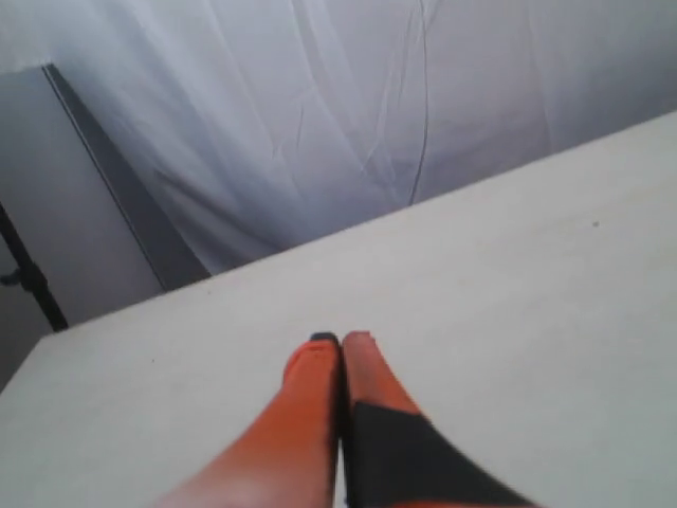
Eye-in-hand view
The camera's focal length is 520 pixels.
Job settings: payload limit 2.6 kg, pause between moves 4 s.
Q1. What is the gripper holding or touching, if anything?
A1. It doesn't clearly appear to be holding anything, though a small dark and red shape at the fingertips is hard to make out.

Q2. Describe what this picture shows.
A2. Orange-red and black gripper fingers point out over a bare, pale tabletop, with a whitish sheet hanging behind it and a grey panel and dark pole at the left.

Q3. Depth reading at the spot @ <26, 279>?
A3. Around 775 millimeters.

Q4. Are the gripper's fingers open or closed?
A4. Closed, or very nearly so

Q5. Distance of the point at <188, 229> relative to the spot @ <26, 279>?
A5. Around 256 millimeters.

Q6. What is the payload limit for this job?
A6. 2.6 kg

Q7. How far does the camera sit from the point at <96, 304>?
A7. Around 904 millimeters.

